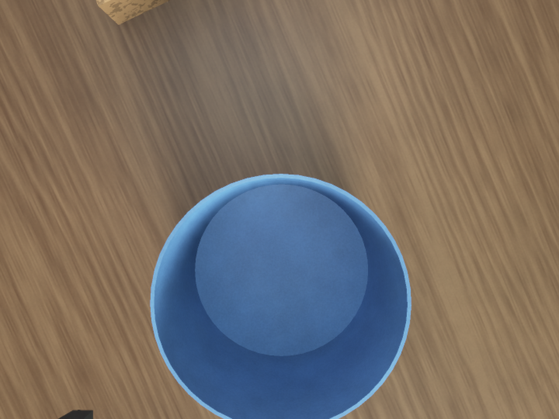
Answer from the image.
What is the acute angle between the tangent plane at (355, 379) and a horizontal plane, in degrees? 89
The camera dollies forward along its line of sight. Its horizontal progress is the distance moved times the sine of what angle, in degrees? 3
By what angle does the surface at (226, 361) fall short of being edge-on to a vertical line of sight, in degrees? 3
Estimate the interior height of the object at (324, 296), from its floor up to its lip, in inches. 2.6
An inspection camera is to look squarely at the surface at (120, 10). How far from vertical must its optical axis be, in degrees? 90
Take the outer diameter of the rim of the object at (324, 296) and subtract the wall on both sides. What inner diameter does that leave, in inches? 3.3
